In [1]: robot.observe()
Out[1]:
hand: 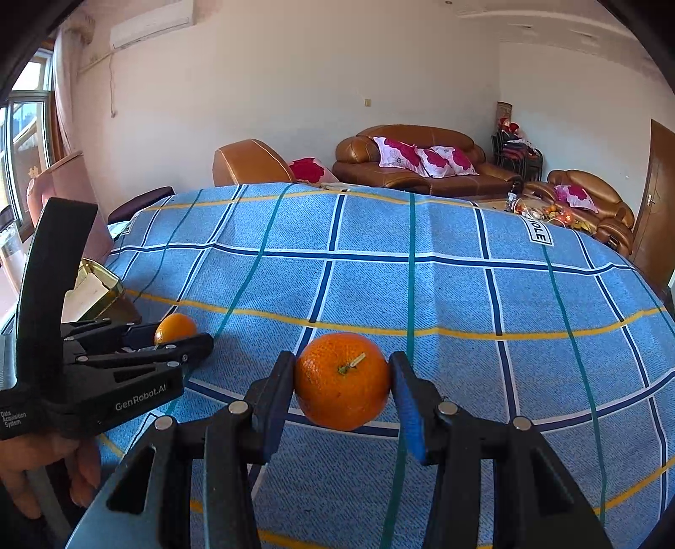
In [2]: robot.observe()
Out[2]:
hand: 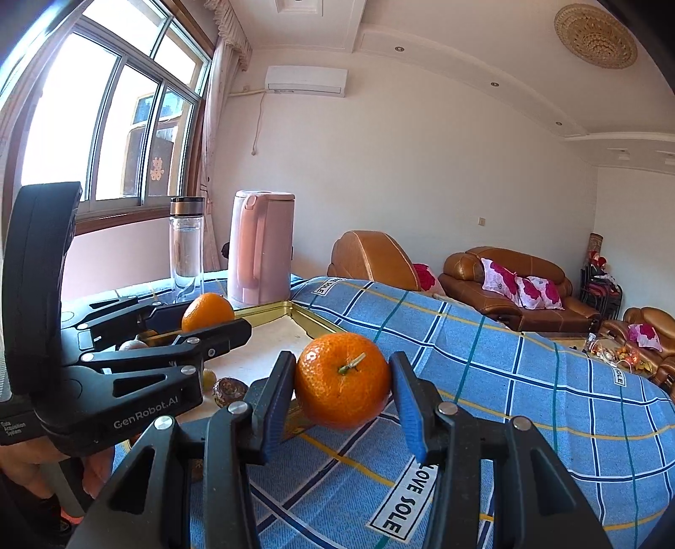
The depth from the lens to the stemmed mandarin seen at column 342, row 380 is 0.10 m.
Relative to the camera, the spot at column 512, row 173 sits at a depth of 2.37 m.
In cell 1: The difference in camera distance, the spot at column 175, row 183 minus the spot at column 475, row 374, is 1.72 m.
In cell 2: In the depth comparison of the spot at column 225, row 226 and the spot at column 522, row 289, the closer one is the spot at column 522, row 289.
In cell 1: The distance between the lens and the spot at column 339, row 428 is 0.10 m.
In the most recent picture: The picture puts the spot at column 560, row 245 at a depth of 2.64 m.
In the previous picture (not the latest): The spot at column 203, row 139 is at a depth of 1.78 m.
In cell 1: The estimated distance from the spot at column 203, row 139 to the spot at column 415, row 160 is 1.92 m.
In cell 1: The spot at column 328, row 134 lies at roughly 2.26 m from the camera.
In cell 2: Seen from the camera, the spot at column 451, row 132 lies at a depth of 2.22 m.
